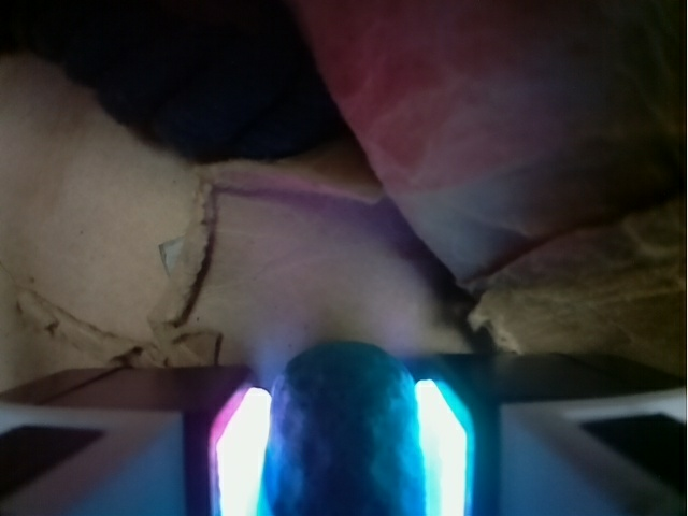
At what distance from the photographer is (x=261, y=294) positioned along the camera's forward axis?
2.41 inches

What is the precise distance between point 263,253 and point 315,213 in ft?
0.04

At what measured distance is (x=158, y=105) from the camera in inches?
1.77

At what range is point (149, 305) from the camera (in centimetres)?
6.2

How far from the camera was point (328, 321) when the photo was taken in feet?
0.20

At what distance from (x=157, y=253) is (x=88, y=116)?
2.8 cm

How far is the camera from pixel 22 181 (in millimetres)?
60

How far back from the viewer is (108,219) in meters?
0.06

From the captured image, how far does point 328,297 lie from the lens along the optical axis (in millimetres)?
62

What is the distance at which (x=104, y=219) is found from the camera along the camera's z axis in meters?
0.06

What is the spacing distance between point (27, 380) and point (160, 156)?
48 mm

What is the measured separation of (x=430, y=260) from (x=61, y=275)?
0.215 ft

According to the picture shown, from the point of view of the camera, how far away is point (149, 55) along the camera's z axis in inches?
1.71

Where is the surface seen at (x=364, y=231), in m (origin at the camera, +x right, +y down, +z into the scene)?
(0.007, -0.005, 0.061)

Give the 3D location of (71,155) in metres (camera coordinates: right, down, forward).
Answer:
(-0.046, -0.019, 0.061)

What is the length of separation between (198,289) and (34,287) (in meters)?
0.03

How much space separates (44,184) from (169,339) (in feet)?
0.12

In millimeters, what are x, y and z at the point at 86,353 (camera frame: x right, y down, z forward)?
(-43, 16, 61)
